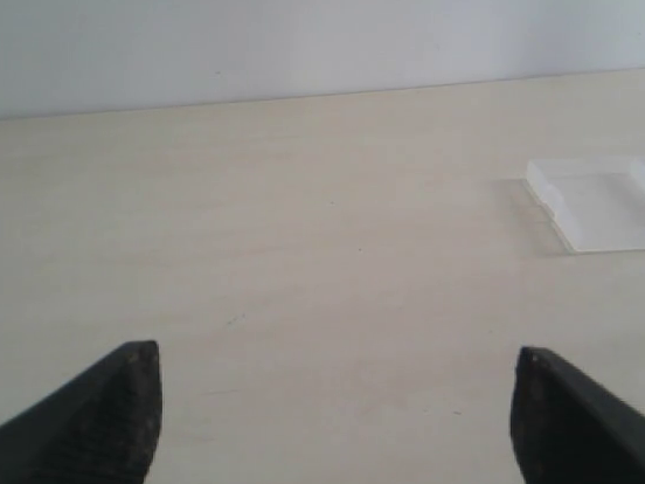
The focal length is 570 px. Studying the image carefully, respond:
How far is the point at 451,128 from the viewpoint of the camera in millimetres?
592

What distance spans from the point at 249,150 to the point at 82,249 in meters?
0.191

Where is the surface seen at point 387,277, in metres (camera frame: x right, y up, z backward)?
(0.046, -0.025, -0.404)

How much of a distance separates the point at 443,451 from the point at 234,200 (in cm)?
28.0

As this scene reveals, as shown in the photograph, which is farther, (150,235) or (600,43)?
(600,43)

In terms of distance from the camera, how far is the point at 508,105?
63.2 cm

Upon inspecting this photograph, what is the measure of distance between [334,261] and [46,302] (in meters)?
0.198

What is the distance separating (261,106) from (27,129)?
247 millimetres

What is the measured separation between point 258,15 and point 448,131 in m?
0.236

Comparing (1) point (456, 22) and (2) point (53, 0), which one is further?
(1) point (456, 22)

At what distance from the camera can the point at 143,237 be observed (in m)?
0.453

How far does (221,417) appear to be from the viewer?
31.6 cm

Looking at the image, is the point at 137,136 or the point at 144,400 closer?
the point at 144,400

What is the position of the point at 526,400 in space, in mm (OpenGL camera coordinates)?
(40, -31, -112)

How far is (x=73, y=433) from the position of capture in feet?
0.279

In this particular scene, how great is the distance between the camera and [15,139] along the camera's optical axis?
601 mm

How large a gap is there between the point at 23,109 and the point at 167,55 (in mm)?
170

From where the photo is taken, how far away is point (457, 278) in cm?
40.1

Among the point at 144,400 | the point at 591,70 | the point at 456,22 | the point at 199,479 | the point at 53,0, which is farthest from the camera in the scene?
the point at 591,70

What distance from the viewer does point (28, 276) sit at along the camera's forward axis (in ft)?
1.381

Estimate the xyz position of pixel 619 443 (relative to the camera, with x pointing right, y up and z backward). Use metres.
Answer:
(0.042, -0.028, -0.081)

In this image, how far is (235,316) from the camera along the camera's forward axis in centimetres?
37.9

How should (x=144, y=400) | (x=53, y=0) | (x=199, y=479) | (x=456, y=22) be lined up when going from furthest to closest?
(x=456, y=22) → (x=53, y=0) → (x=199, y=479) → (x=144, y=400)
